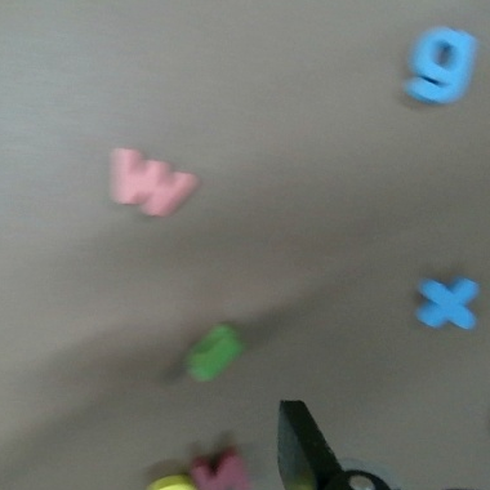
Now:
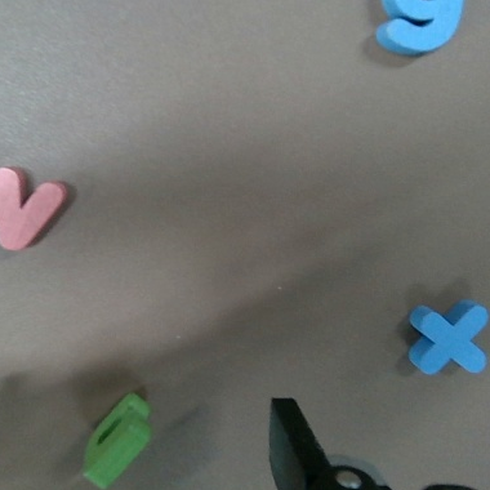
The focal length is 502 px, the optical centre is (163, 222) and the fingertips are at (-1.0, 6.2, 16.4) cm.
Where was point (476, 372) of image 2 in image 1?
[467, 329]
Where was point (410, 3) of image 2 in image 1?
[431, 68]
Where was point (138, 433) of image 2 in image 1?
[231, 346]
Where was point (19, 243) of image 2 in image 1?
[162, 211]
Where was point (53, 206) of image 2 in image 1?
[188, 188]
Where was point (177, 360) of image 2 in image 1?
[257, 303]
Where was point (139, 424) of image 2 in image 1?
[232, 341]
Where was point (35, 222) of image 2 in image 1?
[174, 198]
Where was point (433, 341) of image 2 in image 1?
[437, 304]
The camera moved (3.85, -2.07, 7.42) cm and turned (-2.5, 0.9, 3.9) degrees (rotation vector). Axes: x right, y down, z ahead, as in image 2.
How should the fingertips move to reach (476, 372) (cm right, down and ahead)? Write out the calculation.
In image 1: (467, 329)
Lens distortion: small
Without the rotation = (467, 329) rotated by (2.5, -0.9, -3.9) degrees = (460, 285)
Parallax in y = 285 - 372 = -87 px
Pixels from centre = 285 - 222 = 63 px
Depth = (focal length * move down - pixels from centre * move ahead) / parallax = (502 * (-2.07) - 63 * 7.42) / (-87) = (-1039.14 - 467.46) / (-87) = -1506.6 / (-87) = 17.3 cm
Right of the camera: about 10.9 cm
Down from the camera: about 5.3 cm
Offset = (right, down, depth) - fingertips = (10.9, 5.3, 17.3) - (-1.0, 6.2, 16.4) = (11.9, -0.9, 0.9) cm
Between the fingers? no
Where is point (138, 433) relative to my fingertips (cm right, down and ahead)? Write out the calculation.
In image 1: (231, 346)
Lens distortion: small
Without the rotation = (231, 346) rotated by (2.5, -0.9, -3.9) degrees = (230, 318)
Parallax in y = 318 - 433 = -115 px
Pixels from centre = 318 - 222 = 96 px
Depth = (focal length * move down - pixels from centre * move ahead) / parallax = (502 * (-2.07) - 96 * 7.42) / (-115) = (-1039.14 - 712.32) / (-115) = -1751.46 / (-115) = 15.2 cm
Right of the camera = (x - centre x) * depth / focal length = (138 - 163) * 15.2 / 502 = -0.8 cm
Down from the camera = (y - centre y) * depth / focal length = (433 - 222) * 15.2 / 502 = 6.4 cm
Offset = (right, down, depth) - fingertips = (-0.8, 6.4, 15.2) - (-1.0, 6.2, 16.4) = (0.2, 0.2, -1.2) cm
Between the fingers? yes
